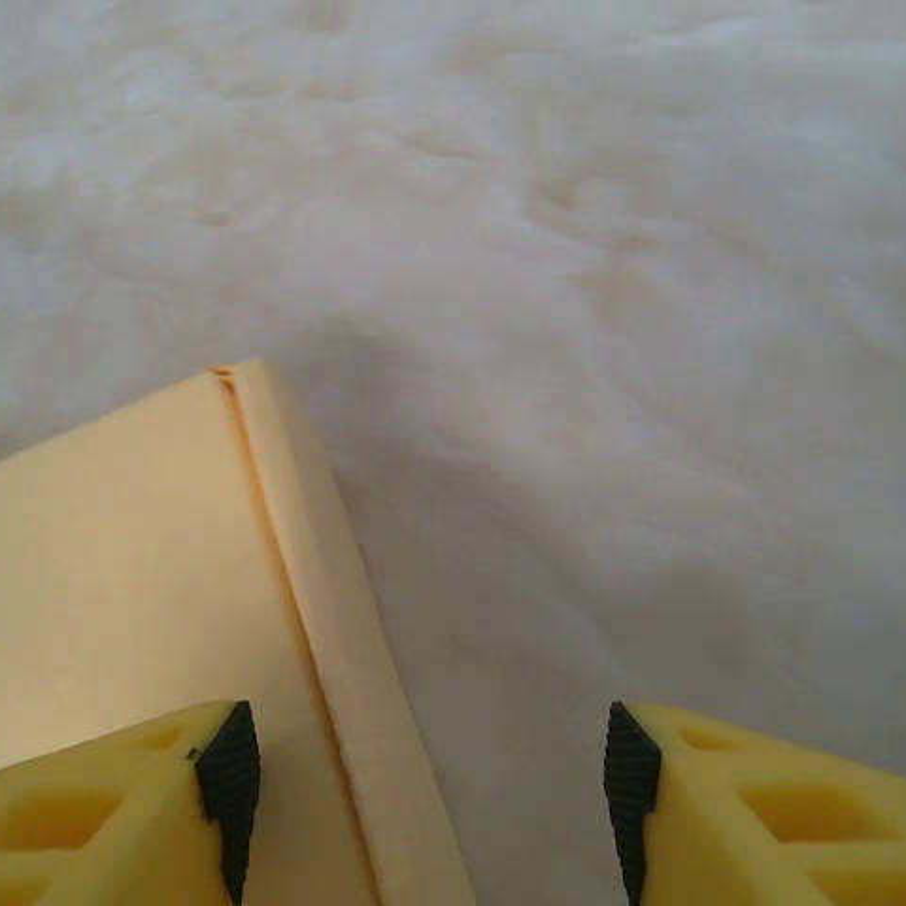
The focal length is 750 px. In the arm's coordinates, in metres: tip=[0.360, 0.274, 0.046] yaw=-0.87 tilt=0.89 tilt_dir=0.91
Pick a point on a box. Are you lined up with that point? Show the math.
Box: at (55, 567)
Spot straight below the gripper: (490, 752)
Gap right in the image: about -0.059 m
Gap up in the image: about 0.026 m
Image right, in the arm's axes = (cos(yaw), sin(yaw)) = (cos(-0.87), sin(-0.87)) = (0.645, -0.764)
Image up, in the arm's axes = (-sin(yaw), cos(yaw)) = (0.764, 0.645)
Move = gap right * image right + gap up * image up = -0.059 * (0.645, -0.764) + 0.026 * (0.764, 0.645) = (-0.018, 0.062) m
Goal = tip + move = (0.360, 0.274) + (-0.018, 0.062) = (0.342, 0.336) m
Distance to move = sqrt((-0.018)^2 + 0.062^2) = 0.065 m
Lined up (within 0.02 m)? 0.065 >= 0.02, so no
